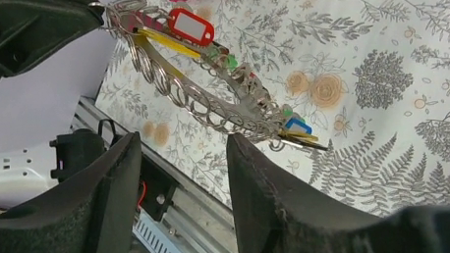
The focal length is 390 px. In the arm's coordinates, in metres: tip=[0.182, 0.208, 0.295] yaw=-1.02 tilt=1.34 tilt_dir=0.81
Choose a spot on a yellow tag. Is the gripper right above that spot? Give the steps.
Yellow tag: at (164, 39)
Spot straight below the gripper: (436, 191)
Gap right in the image ≈ -0.057 m
Gap up in the image ≈ 0.079 m
Image right, in the arm's axes = (cos(yaw), sin(yaw)) = (cos(-1.02), sin(-1.02)) = (0.523, -0.852)
Image up, in the arm's axes = (-sin(yaw), cos(yaw)) = (0.852, 0.523)
Move = gap right × image right + gap up × image up = -0.057 × (0.523, -0.852) + 0.079 × (0.852, 0.523) = (0.037, 0.090) m
New position = tip + move = (0.182, 0.208) + (0.037, 0.090) = (0.219, 0.298) m
Length of the move = √(0.037² + 0.090²) = 0.097 m
Lined up (within 0.02 m)? 0.097 ≥ 0.02, so no
